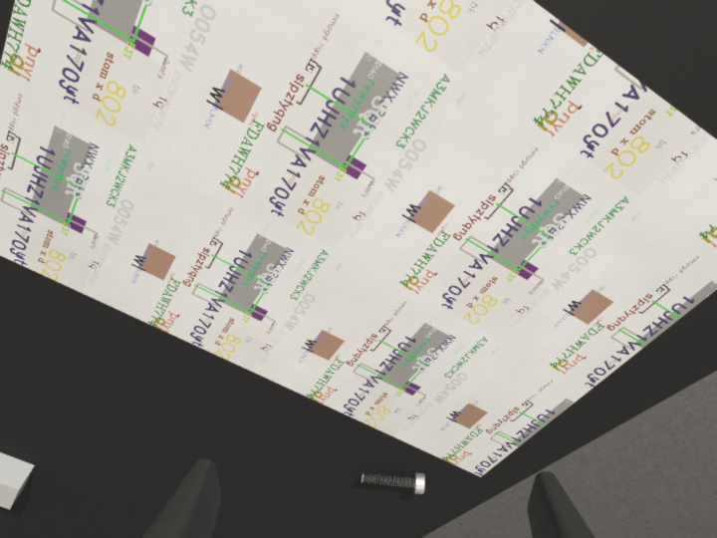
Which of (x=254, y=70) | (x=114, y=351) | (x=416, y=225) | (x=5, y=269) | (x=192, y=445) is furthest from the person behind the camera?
(x=192, y=445)

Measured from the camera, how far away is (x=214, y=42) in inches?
7.79

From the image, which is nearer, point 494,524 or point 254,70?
point 254,70

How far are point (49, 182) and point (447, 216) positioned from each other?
168mm

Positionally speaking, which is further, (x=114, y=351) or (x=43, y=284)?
(x=114, y=351)

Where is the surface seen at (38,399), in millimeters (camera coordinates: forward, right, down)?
(310, -179, 73)

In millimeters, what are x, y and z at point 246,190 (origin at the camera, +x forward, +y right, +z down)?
(230, -47, -33)

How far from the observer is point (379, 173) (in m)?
0.22

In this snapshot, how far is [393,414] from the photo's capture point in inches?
11.84

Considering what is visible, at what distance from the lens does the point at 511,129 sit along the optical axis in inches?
8.24

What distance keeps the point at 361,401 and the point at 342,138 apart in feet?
0.48

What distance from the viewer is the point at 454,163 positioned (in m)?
0.22

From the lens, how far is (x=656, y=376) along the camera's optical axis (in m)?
0.28

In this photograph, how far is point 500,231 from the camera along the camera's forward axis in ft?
0.77

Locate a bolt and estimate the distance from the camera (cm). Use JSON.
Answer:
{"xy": [397, 481], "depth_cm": 32.2}

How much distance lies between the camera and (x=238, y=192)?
0.757 ft

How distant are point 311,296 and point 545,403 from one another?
0.14 metres

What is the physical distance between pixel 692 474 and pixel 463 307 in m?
1.91
